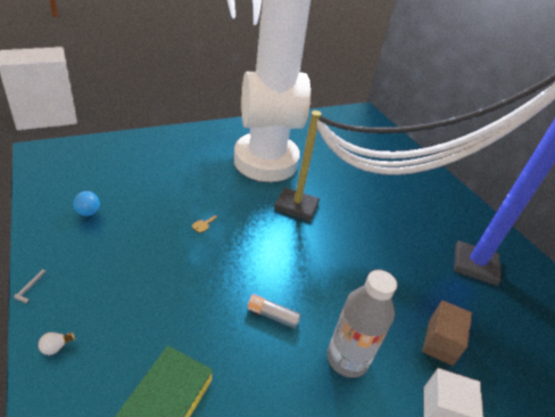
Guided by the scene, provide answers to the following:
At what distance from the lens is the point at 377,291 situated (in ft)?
1.53

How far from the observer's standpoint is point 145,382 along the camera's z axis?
1.592 feet

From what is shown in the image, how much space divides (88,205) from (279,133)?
1.152ft

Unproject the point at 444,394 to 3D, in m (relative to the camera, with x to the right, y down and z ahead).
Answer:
(0.185, 0.208, 0.506)

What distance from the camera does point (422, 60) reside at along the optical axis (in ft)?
3.13

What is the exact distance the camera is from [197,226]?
0.71 meters

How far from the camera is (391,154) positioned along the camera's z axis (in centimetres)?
66.4

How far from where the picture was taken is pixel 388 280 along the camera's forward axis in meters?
0.48

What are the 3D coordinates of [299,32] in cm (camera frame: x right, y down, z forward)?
(3.4, -27.8, 69.3)

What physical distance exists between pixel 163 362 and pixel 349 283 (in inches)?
11.87

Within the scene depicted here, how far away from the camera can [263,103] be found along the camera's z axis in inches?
29.01

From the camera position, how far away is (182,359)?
0.51m

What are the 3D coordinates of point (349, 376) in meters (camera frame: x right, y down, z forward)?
(0.089, 0.209, 0.555)

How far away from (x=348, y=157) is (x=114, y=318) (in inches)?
16.35

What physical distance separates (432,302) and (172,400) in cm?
40.0

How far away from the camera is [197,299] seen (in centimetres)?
61.0

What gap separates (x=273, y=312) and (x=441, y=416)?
0.23 m
